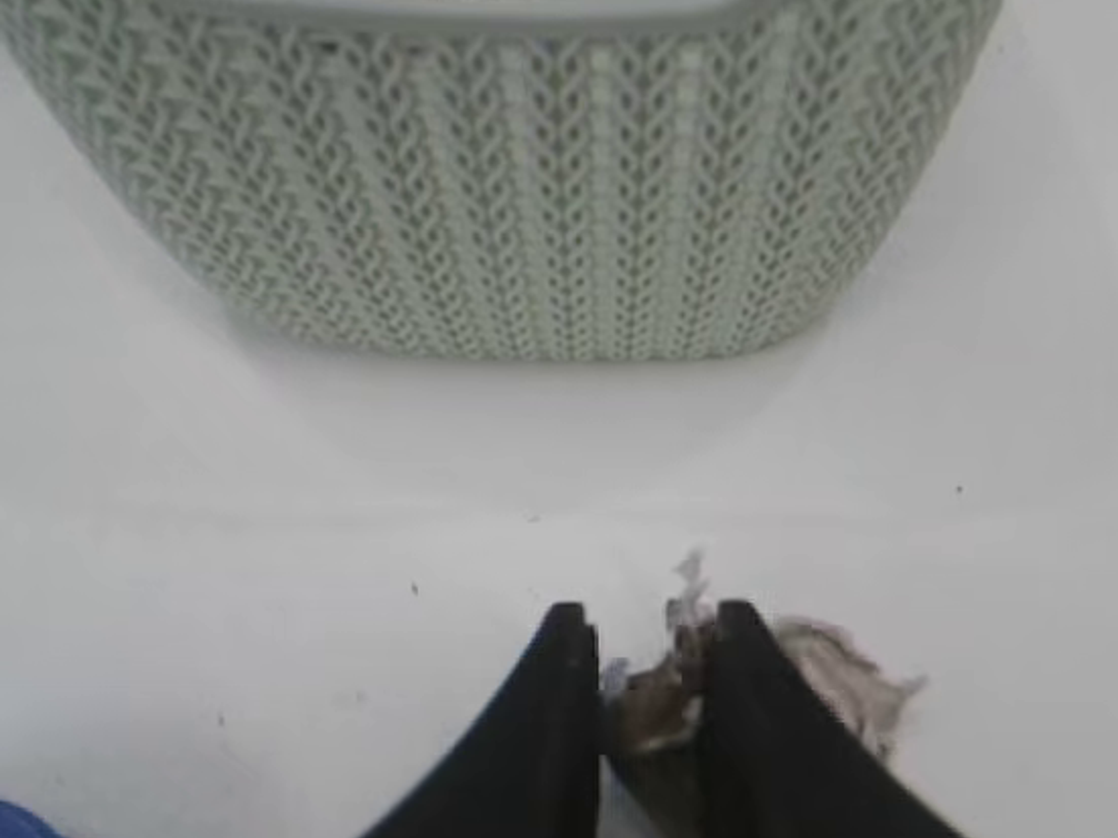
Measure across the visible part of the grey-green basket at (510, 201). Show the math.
Real span: about 12.2 cm
Opposite edges: (96, 169), (924, 169)
Apparent span = 924 - 96 = 828 px
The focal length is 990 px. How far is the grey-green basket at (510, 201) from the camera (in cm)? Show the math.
Distance = focal length * real span / apparent span = 990 * 12.2 / 828 = 14.6 cm
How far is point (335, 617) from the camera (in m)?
0.15
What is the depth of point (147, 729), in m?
0.14
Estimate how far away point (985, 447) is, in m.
0.17
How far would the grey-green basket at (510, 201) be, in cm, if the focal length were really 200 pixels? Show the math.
Distance = focal length * real span / apparent span = 200 * 12.2 / 828 = 2.9 cm
